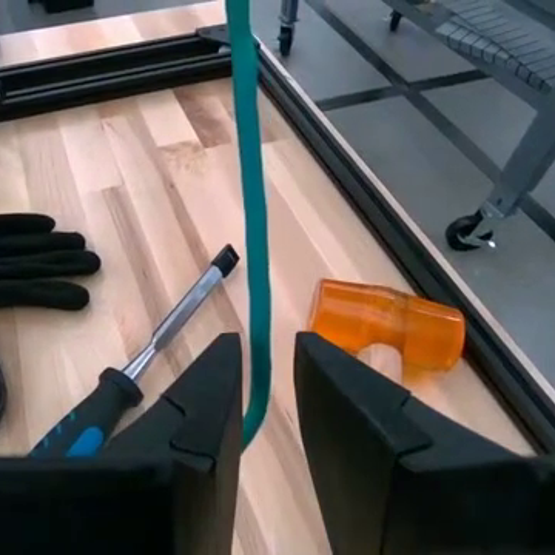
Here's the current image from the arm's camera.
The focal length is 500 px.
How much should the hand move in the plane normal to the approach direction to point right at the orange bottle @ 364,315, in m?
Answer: right by 0.087, then down by 0.086
